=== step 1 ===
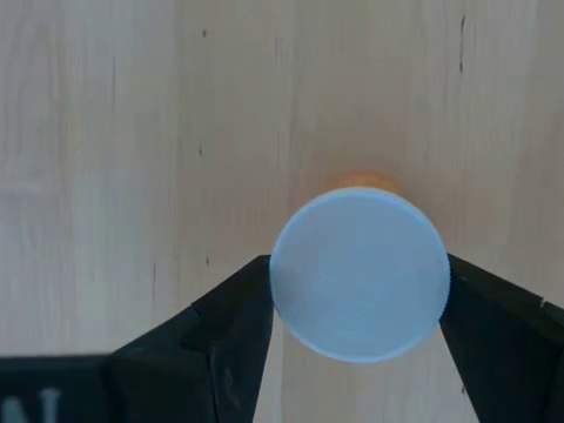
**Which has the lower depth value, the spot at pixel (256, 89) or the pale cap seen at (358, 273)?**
The pale cap seen at (358, 273)

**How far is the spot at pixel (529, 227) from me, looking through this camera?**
14.4 cm

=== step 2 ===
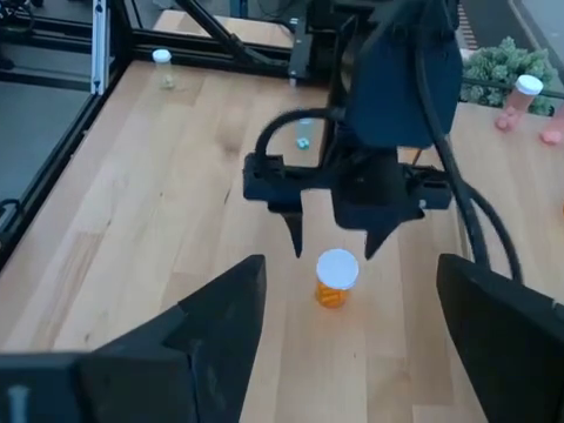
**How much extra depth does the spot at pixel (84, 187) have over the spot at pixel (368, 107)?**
33.2 cm

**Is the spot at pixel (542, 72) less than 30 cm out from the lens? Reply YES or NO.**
NO

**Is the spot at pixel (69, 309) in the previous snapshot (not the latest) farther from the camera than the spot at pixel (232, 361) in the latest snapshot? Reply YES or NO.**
YES

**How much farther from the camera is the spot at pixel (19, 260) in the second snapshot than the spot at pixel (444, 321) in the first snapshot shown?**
37.6 cm

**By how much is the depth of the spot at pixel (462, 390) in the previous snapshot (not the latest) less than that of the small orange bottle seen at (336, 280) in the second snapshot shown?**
24.1 cm

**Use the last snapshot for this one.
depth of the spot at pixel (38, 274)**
45.9 cm

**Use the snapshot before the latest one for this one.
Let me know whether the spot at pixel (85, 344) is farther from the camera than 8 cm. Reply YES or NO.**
YES

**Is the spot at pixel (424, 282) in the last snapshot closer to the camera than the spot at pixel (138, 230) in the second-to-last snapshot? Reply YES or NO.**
NO

